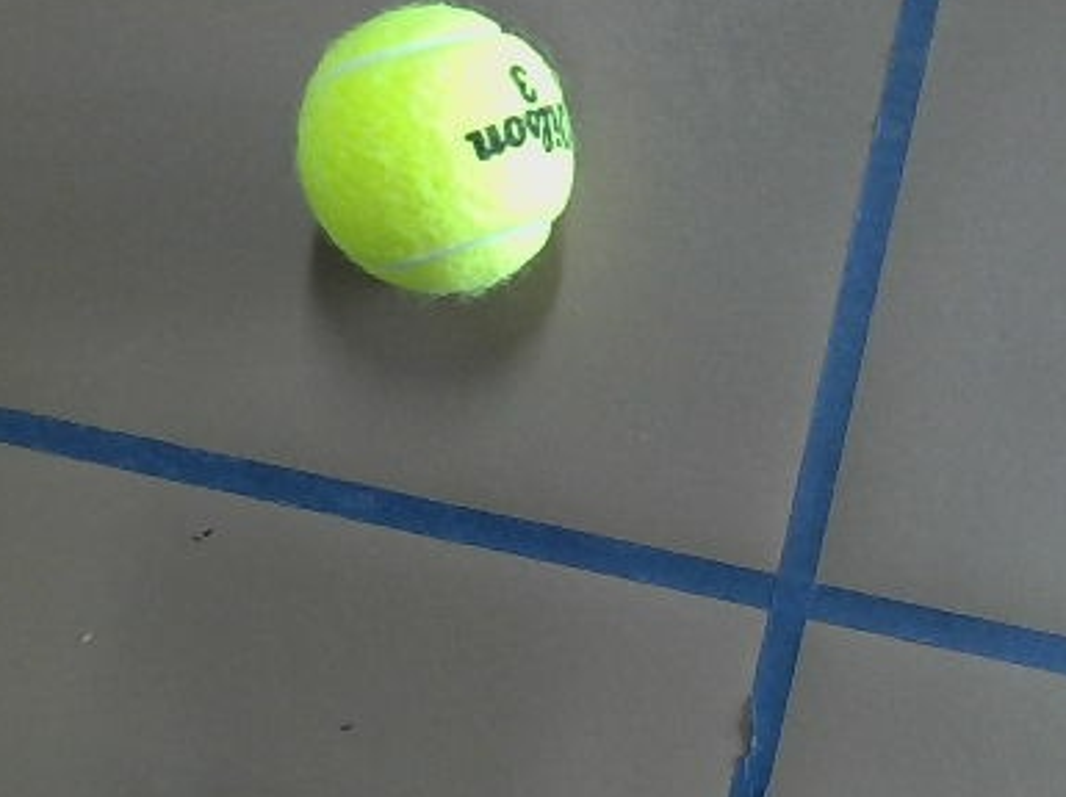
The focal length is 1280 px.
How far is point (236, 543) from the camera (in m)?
0.35
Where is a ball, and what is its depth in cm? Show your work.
Pixel: (436, 148)
Endpoints: (308, 84), (561, 211)
Size in pixels = √((561 − 308)² + (211 − 84)²) = 283 px
True size ≈ 6.6 cm
Depth = focal length × true size / size in pixels = 1280 × 6.6 / 283 = 29.9 cm
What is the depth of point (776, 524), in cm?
34.7
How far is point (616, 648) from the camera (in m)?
0.35
